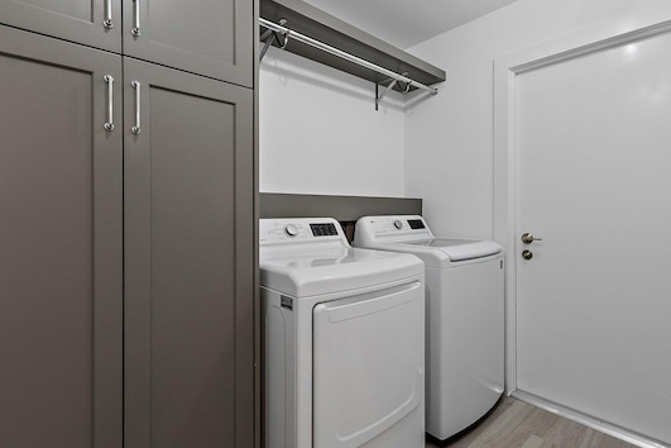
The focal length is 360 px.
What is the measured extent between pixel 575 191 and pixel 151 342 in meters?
2.12

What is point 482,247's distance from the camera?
1.99 metres

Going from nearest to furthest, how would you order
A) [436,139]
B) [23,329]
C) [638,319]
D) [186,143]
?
[23,329]
[186,143]
[638,319]
[436,139]

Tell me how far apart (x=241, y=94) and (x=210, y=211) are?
0.42m

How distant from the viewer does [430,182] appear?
8.63ft

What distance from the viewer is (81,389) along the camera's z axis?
1015mm

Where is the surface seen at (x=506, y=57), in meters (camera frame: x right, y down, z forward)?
(1.05, -1.03, 2.15)

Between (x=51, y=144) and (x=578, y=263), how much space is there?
2335 millimetres

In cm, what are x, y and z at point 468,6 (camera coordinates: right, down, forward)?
(83, -136, 217)

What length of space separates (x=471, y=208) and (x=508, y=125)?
0.56 m

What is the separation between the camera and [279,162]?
82.7 inches

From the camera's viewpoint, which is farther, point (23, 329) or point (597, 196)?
point (597, 196)

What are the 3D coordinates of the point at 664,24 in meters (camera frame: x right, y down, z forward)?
(1.54, -0.93, 1.59)

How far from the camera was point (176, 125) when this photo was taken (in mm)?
1131

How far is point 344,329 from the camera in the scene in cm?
130

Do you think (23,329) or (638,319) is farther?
(638,319)

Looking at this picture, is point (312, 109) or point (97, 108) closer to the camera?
point (97, 108)

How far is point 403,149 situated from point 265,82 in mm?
1238

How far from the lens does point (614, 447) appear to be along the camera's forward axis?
5.73 feet

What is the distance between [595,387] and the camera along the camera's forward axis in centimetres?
193

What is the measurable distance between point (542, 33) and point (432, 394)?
2071 mm

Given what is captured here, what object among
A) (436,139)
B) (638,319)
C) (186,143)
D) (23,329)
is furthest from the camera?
(436,139)

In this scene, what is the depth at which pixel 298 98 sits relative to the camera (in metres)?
2.17
